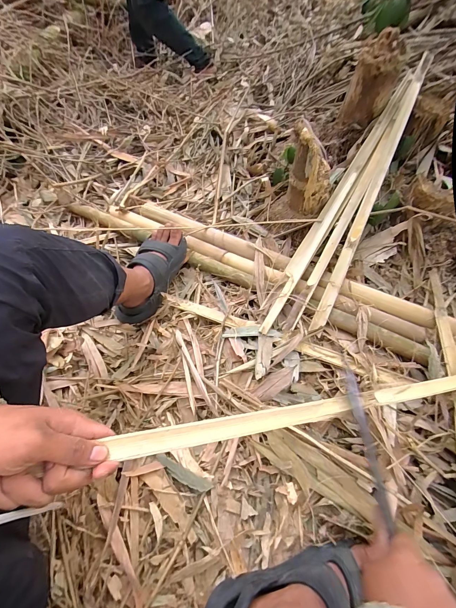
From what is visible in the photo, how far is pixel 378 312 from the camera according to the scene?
634mm

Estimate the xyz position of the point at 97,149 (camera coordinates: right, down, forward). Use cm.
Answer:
(-49.7, -58.6, 105.9)

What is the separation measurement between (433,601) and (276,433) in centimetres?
26.3

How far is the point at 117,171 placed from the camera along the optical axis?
1.02 metres

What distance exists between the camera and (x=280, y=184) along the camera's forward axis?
90.4cm

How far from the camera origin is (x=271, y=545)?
43.7 centimetres

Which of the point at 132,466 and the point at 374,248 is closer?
the point at 132,466

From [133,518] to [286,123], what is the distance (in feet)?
4.44

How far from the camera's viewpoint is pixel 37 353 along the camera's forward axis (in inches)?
11.92

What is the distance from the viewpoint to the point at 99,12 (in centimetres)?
155.0

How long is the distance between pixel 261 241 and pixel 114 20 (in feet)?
5.85

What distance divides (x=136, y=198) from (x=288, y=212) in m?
0.51

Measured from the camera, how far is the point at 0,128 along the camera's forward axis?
0.86 m

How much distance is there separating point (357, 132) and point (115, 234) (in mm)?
801

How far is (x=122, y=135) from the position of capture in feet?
3.42

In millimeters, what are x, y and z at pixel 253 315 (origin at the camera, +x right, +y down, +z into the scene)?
(64, 28, 694)

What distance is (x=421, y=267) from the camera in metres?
0.70

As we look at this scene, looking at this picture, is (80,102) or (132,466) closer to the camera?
(132,466)

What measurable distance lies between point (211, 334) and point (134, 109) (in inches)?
45.48

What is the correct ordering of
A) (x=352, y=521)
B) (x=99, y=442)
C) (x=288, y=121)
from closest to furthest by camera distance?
(x=99, y=442), (x=352, y=521), (x=288, y=121)

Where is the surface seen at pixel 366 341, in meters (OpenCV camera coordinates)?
(0.308, 0.083, 0.616)

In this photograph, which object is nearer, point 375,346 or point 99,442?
point 99,442

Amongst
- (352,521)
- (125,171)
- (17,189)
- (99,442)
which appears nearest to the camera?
(99,442)
